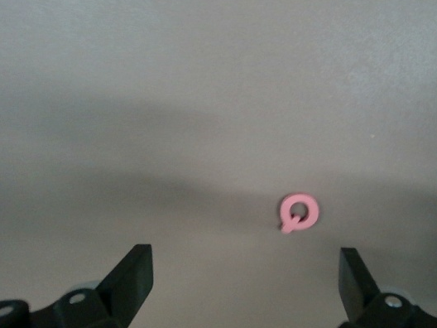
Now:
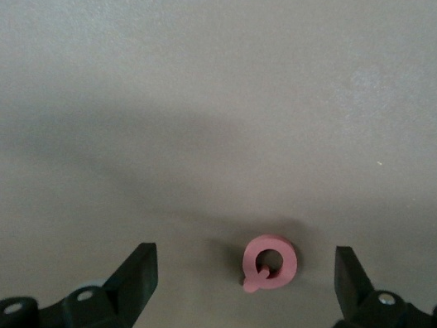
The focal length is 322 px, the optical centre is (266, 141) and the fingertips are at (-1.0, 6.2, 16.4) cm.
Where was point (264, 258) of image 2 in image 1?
[295, 208]
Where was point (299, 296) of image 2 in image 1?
[322, 234]
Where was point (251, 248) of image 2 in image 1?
[284, 203]
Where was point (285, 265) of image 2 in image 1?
[311, 212]
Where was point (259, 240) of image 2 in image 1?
[290, 196]
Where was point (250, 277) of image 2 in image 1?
[286, 223]
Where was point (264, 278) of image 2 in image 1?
[296, 223]
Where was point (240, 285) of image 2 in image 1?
[278, 229]
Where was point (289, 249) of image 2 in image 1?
[312, 201]
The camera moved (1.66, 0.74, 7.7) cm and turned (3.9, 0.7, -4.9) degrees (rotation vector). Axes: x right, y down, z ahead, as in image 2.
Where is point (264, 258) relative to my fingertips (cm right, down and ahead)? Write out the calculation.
Match in image 1: (295, 208)
Lens distortion: small
Corrected for the turn = (295, 208) rotated by (-3.9, -0.7, 4.9) degrees = (285, 233)
Parallax in y = 233 - 258 = -25 px
Pixels from centre = 233 - 141 = 92 px
Depth = (focal length * move down - pixels from centre * move ahead) / parallax = (322 * 0.74 - 92 * 7.7) / (-25) = (238.28 - 708.4) / (-25) = -470.12 / (-25) = 18.8 cm
Right of the camera = (x - centre x) * depth / focal length = (264 - 266) * 18.8 / 322 = -0.1 cm
Down from the camera = (y - centre y) * depth / focal length = (258 - 141) * 18.8 / 322 = 6.8 cm
From the fingertips = (right, down, depth) - fingertips = (-0.1, 6.8, 18.8) - (-1.0, 6.2, 16.4) = (0.9, 0.6, 2.4) cm
Between the fingers? no
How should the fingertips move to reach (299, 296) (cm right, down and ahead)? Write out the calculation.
Match in image 1: (322, 234)
Lens distortion: small
Corrected for the turn = (322, 234) rotated by (-3.9, -0.7, 4.9) degrees = (310, 262)
Parallax in y = 262 - 296 = -34 px
Pixels from centre = 262 - 141 = 121 px
Depth = (focal length * move down - pixels from centre * move ahead) / parallax = (322 * 0.74 - 121 * 7.7) / (-34) = (238.28 - 931.7) / (-34) = -693.42 / (-34) = 20.4 cm
Right of the camera = (x - centre x) * depth / focal length = (299 - 266) * 20.4 / 322 = 2.1 cm
Down from the camera = (y - centre y) * depth / focal length = (296 - 141) * 20.4 / 322 = 9.8 cm
From the fingertips = (right, down, depth) - fingertips = (2.1, 9.8, 20.4) - (-1.0, 6.2, 16.4) = (3.1, 3.6, 4.0) cm
Between the fingers? no
